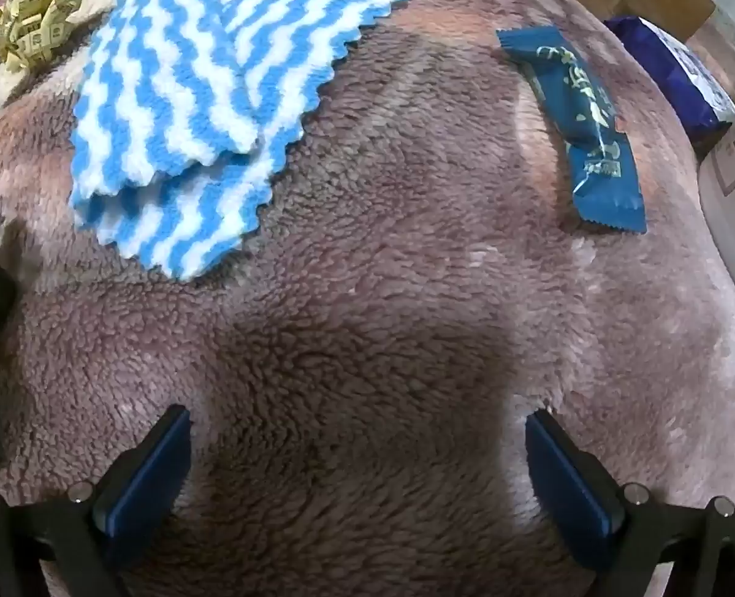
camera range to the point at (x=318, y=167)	8.3 centimetres
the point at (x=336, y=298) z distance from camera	7.5 centimetres
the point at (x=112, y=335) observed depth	7.1 centimetres
